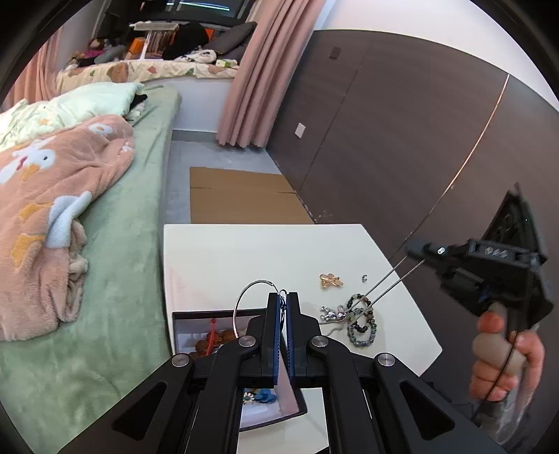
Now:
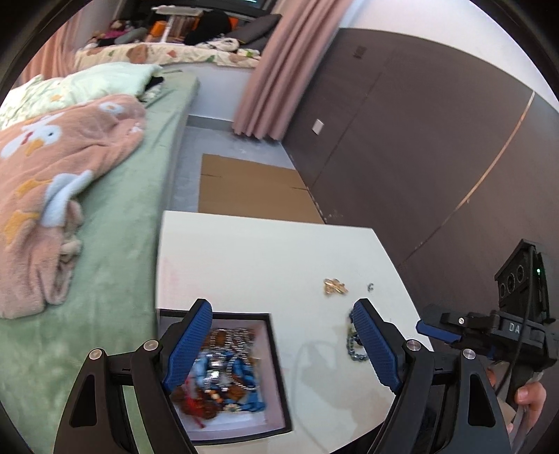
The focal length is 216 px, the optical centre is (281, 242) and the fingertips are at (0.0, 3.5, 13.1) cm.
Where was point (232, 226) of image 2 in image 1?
[227, 233]
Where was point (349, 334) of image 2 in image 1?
[349, 323]
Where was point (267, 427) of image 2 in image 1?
[284, 414]
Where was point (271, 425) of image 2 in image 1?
[287, 412]
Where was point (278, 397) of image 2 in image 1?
[290, 386]
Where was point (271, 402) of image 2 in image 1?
[284, 391]
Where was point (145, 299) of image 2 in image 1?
[155, 308]
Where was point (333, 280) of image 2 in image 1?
[328, 274]
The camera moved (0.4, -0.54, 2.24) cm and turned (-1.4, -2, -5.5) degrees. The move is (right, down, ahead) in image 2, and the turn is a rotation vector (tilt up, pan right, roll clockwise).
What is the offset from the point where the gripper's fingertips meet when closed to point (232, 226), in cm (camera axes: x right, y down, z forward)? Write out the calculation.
Match in image 1: (227, 233)
Lens distortion: small
Corrected for the turn = (227, 233) rotated by (1.4, 2, 5.5) degrees = (236, 223)
Disparity in x = 236 - 232 = 4 px, too small to triangulate
Depth ≈ 32.7 cm
Right of the camera = (x - centre x) * depth / focal length = (232 - 281) * 32.7 / 216 = -7.4 cm
Down from the camera = (y - centre y) * depth / focal length = (226 - 242) * 32.7 / 216 = -2.4 cm
From the fingertips = (right, down, depth) - fingertips = (-7.4, -2.4, 32.7) - (0.0, 3.5, 13.1) = (-7.4, -5.9, 19.6) cm
Between the fingers? no
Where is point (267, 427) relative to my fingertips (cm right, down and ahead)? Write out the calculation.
Match in image 1: (284, 414)
Lens distortion: too large to triangulate
Depth ≈ 15.8 cm
Right of the camera ≈ -1.4 cm
Down from the camera ≈ 18.8 cm
From the fingertips = (right, down, depth) - fingertips = (-1.4, 18.8, 15.8) - (0.0, 3.5, 13.1) = (-1.4, 15.3, 2.7) cm
Between the fingers? no
